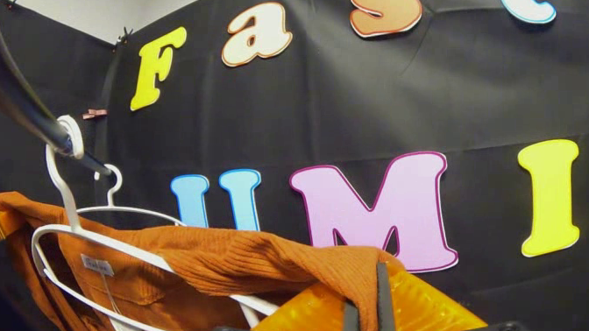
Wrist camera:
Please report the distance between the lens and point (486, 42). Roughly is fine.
Approx. 460 mm
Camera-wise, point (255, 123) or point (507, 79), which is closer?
Point (507, 79)
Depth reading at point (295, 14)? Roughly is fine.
Approx. 669 mm
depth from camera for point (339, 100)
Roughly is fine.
Approx. 599 mm
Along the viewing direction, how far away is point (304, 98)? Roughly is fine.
Approx. 635 mm
